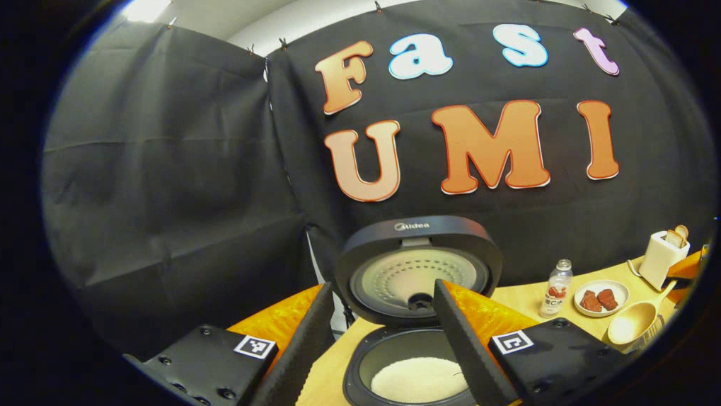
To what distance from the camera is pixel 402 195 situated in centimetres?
79.4

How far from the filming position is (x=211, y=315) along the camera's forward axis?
530 millimetres

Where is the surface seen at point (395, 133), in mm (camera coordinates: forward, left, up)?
(761, -124, 279)

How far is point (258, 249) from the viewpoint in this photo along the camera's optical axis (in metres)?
0.790

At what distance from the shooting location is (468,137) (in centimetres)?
63.8

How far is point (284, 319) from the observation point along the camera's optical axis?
9.9 centimetres

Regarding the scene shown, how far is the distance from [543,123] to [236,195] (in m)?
1.105

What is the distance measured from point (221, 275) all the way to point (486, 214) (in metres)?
0.902

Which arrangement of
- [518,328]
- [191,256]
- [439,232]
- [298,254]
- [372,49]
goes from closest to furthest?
1. [518,328]
2. [439,232]
3. [191,256]
4. [372,49]
5. [298,254]

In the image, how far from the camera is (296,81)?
944mm

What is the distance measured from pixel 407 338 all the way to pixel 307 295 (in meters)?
0.336

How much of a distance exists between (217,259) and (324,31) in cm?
122.1

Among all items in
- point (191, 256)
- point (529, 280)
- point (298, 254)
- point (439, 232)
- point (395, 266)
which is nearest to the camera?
point (439, 232)

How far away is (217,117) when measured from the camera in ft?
2.282

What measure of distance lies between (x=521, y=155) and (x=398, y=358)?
0.718m

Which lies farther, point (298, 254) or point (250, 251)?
point (298, 254)

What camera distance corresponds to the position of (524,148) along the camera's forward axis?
0.558m

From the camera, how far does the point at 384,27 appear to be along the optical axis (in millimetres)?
689

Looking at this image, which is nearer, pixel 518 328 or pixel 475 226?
pixel 518 328

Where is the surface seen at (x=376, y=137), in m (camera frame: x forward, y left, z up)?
(0.800, -0.058, 0.275)

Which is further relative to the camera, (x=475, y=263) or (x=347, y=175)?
(x=347, y=175)

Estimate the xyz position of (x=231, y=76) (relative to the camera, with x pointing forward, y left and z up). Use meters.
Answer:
(0.754, 0.603, 0.628)

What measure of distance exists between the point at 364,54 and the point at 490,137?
643 mm
